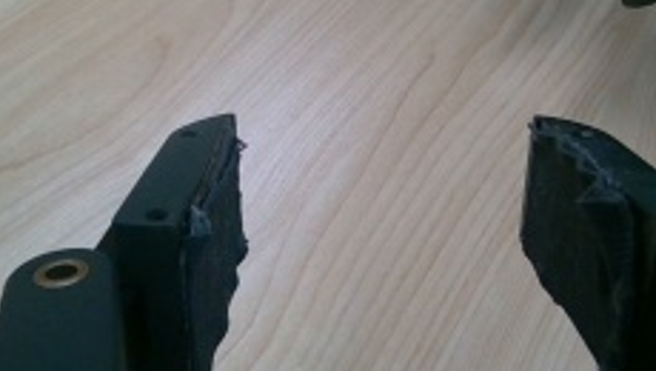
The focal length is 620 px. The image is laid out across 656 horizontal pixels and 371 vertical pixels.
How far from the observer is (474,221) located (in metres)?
0.267

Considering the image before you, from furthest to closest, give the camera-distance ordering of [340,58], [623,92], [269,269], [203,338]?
[623,92] → [340,58] → [269,269] → [203,338]

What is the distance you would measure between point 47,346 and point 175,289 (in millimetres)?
18

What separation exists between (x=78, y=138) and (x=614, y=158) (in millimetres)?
201

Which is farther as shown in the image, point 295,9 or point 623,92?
point 623,92

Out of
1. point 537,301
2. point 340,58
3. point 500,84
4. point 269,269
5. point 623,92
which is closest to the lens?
point 269,269

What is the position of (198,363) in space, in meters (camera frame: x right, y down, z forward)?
(-0.017, 0.023, 0.080)

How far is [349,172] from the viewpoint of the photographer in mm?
261

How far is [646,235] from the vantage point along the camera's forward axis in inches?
2.94

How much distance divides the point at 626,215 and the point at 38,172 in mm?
205

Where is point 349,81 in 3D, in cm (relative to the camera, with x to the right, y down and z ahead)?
(1.0, -4.8, 28.4)

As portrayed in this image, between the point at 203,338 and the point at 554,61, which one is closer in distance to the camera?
the point at 203,338

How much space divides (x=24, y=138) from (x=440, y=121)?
176mm

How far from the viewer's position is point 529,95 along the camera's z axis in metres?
0.313

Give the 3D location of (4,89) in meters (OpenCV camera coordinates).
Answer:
(-0.125, -0.037, 0.235)

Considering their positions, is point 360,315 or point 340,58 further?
point 340,58

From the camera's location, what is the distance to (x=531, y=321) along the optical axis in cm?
25.2

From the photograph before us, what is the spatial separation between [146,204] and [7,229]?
0.160m

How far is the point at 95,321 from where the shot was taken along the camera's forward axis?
0.064m

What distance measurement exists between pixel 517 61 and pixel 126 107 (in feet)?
0.649

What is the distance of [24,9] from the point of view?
254mm

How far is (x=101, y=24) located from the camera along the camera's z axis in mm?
262

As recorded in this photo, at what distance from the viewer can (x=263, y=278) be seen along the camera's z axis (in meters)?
0.229
